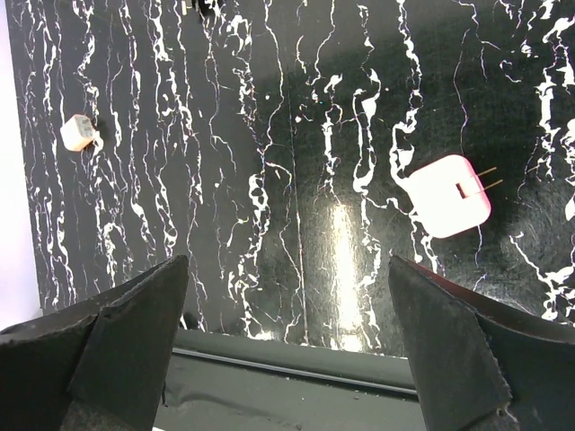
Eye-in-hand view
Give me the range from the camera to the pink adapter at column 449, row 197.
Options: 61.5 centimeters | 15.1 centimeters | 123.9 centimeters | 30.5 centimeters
30.5 centimeters
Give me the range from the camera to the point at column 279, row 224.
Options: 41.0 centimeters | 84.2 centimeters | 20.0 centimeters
41.0 centimeters
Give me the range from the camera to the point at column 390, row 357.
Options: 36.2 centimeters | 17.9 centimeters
36.2 centimeters
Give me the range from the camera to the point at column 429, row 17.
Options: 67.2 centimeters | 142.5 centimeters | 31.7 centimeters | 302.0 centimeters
31.7 centimeters
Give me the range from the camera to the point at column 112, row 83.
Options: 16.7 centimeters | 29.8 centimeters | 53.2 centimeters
53.2 centimeters
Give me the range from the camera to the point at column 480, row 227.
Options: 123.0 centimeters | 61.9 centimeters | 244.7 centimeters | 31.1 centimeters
31.1 centimeters
